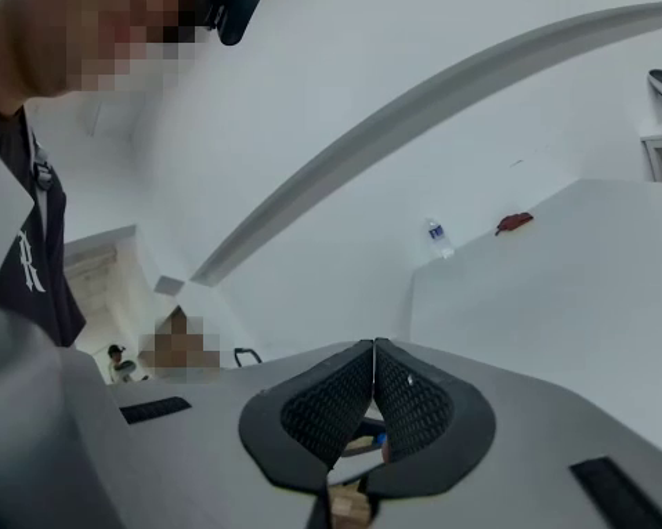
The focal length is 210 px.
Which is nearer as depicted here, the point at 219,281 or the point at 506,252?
the point at 506,252

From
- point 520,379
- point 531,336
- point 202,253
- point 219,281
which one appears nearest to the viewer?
point 520,379

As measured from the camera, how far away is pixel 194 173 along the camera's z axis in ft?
3.688

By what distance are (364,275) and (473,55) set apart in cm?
110.0

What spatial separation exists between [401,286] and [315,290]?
1.611ft

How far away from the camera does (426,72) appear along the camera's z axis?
52.5 cm

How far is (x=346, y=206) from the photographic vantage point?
97.8 cm

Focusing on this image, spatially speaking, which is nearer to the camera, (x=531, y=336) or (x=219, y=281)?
(x=531, y=336)

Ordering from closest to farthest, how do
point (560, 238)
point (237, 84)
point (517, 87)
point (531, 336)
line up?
point (531, 336) → point (560, 238) → point (517, 87) → point (237, 84)

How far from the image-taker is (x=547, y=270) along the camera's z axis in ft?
1.217

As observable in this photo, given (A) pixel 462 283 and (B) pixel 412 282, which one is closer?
(A) pixel 462 283

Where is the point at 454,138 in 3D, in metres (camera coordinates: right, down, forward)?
(0.511, -0.531, 0.688)

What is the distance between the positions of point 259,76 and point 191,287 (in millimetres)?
1511

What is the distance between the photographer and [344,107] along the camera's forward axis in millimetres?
688

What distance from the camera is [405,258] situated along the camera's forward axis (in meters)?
0.966

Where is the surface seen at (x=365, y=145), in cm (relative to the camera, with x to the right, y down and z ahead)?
(14.4, -53.4, 83.6)

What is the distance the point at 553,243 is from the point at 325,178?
95.7cm

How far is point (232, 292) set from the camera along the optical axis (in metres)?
1.526

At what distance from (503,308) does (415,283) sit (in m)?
0.442

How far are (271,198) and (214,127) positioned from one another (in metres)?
0.549

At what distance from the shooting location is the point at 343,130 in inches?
28.44

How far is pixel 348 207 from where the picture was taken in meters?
0.976

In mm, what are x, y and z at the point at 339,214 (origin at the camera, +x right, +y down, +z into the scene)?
(38, -244, 1007)
